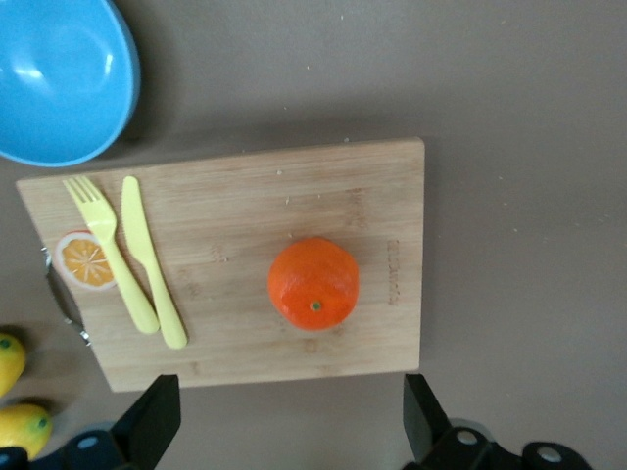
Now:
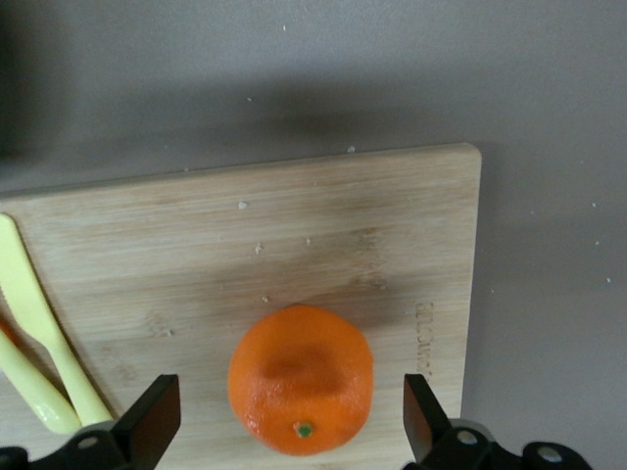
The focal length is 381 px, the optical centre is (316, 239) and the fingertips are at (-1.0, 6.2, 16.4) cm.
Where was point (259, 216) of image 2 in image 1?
[289, 180]
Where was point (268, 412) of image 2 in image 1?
[295, 295]
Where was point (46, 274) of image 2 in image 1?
[152, 216]
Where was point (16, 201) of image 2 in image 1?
[141, 168]
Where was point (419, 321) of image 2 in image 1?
[390, 253]
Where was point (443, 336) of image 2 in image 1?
[406, 264]
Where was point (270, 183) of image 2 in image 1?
[297, 159]
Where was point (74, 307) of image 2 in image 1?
[166, 240]
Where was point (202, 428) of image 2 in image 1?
[241, 334]
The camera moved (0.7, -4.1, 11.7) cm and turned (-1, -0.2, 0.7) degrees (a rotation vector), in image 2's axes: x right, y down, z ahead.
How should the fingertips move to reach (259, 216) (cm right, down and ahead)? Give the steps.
Same point in image 1: (289, 180)
Lens distortion: small
Corrected for the turn = (289, 180) rotated by (1, 0.2, -0.7) degrees = (289, 174)
Disparity in y = 174 - 216 = -42 px
Pixels from centre = 174 - 239 = -65 px
Depth = (focal length · move down - pixels from centre · move ahead) / disparity = (381 · (-4.1) - (-65) · 11.7) / (-42) = (-1562.1 - (-760.5)) / (-42) = -801.6 / (-42) = 19.1 cm
Right of the camera = (x - centre x) · depth / focal length = (259 - 316) · 19.1 / 381 = -2.9 cm
Down from the camera = (y - centre y) · depth / focal length = (216 - 239) · 19.1 / 381 = -1.2 cm
Offset = (right, down, depth) - fingertips = (-2.9, -1.2, 19.1) - (-1.0, 6.2, 16.4) = (-1.9, -7.4, 2.7) cm
Would the fingertips close on that exact spot? no
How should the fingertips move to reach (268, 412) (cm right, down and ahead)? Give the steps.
Same point in image 1: (295, 295)
Lens distortion: small
Corrected for the turn = (295, 295) rotated by (1, 0.2, -0.7) degrees = (297, 288)
Disparity in y = 288 - 412 = -124 px
Pixels from centre = 288 - 239 = 49 px
Depth = (focal length · move down - pixels from centre · move ahead) / disparity = (381 · (-4.1) - 49 · 11.7) / (-124) = (-1562.1 - 573.3) / (-124) = -2135.4 / (-124) = 17.2 cm
Right of the camera = (x - centre x) · depth / focal length = (268 - 316) · 17.2 / 381 = -2.2 cm
Down from the camera = (y - centre y) · depth / focal length = (412 - 239) · 17.2 / 381 = 7.8 cm
Offset = (right, down, depth) - fingertips = (-2.2, 7.8, 17.2) - (-1.0, 6.2, 16.4) = (-1.2, 1.6, 0.8) cm
Would the fingertips close on that exact spot? maybe
